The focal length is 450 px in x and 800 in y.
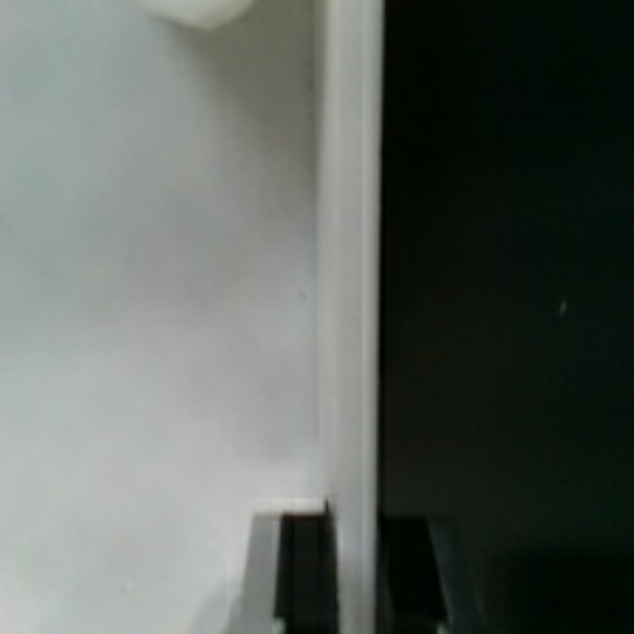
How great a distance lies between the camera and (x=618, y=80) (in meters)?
0.115

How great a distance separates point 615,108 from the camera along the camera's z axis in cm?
11.6

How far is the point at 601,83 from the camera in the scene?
115 millimetres

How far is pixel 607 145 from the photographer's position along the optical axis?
0.386ft
